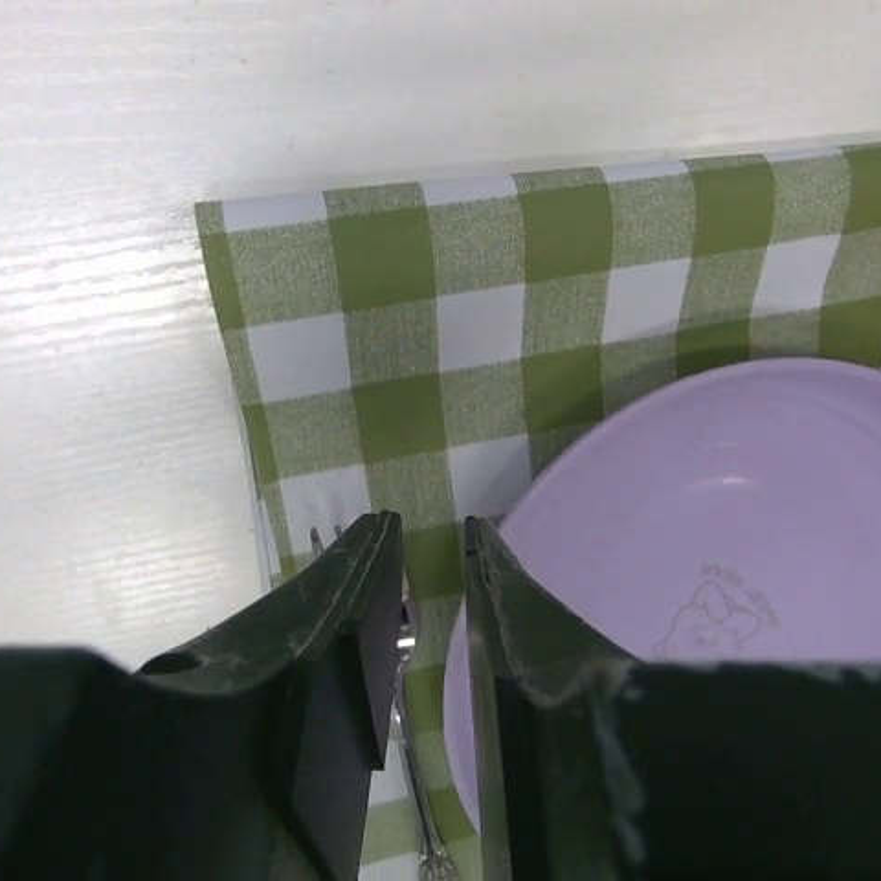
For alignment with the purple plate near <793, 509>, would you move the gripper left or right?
right

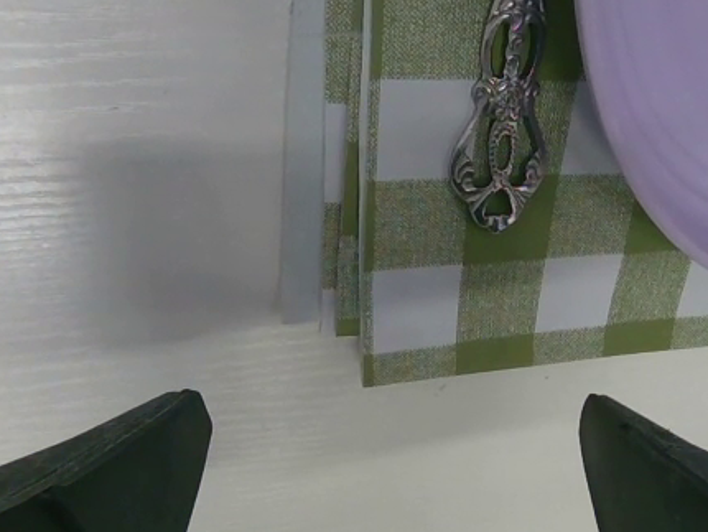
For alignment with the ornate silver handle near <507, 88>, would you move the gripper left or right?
right

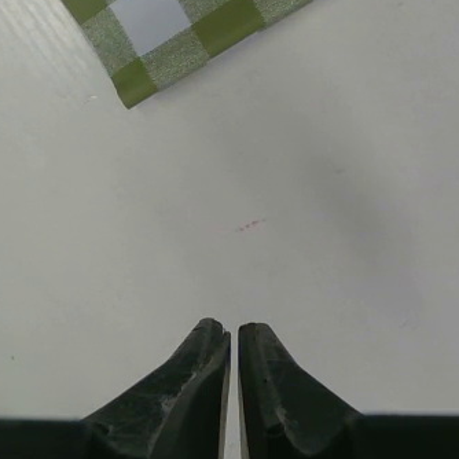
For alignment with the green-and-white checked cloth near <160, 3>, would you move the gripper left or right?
left

